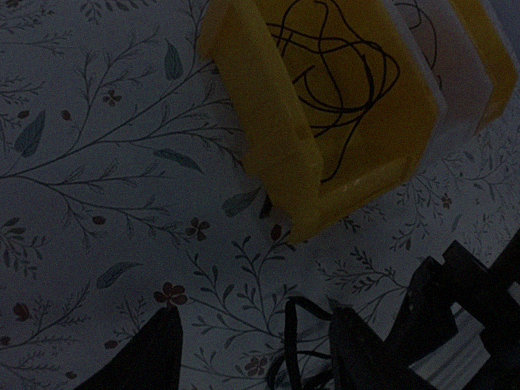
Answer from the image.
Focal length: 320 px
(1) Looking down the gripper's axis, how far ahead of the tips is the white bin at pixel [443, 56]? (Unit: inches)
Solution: About 8.8 in
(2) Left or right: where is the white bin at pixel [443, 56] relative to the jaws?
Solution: Right
